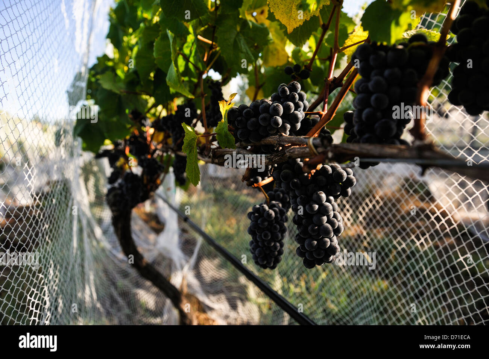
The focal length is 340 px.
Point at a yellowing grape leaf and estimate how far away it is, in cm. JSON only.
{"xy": [223, 125], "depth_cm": 48.2}
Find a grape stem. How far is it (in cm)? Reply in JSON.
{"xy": [332, 61], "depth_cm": 47.8}
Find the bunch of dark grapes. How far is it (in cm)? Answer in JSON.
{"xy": [388, 89], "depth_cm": 33.7}
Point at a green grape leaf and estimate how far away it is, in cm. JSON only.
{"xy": [175, 71], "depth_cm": 59.4}
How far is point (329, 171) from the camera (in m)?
0.434
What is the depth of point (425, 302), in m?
0.852
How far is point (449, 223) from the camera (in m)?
0.806
